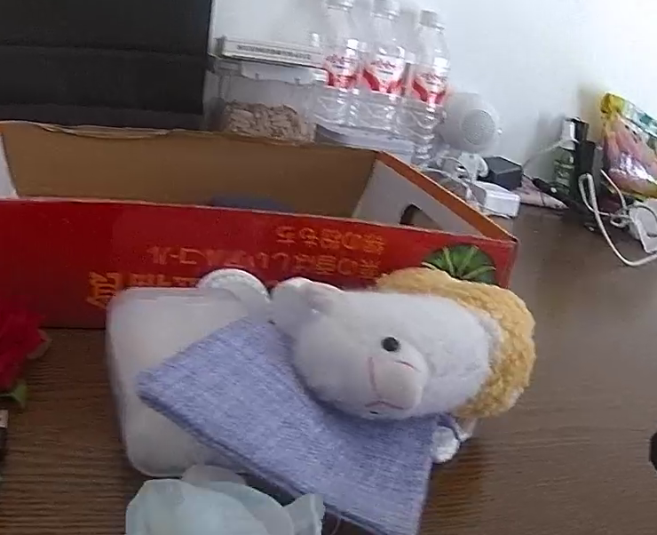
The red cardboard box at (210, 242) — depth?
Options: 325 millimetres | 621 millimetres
325 millimetres
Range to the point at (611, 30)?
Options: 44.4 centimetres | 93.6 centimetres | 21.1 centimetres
93.6 centimetres
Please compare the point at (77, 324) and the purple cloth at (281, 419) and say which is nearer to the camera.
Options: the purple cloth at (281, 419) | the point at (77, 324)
the purple cloth at (281, 419)
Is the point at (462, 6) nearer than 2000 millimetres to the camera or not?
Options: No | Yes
Yes
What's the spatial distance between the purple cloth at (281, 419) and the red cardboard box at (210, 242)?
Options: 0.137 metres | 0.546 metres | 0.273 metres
0.137 metres
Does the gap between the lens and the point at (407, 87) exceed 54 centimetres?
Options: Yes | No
Yes
